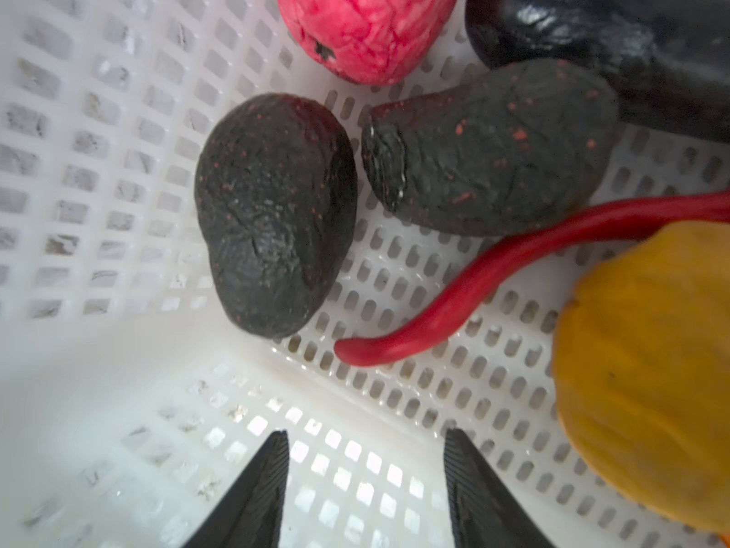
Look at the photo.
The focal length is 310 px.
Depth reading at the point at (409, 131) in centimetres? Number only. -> 9.9
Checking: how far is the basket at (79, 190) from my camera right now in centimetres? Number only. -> 10.0
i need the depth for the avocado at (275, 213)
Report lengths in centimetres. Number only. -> 9.5
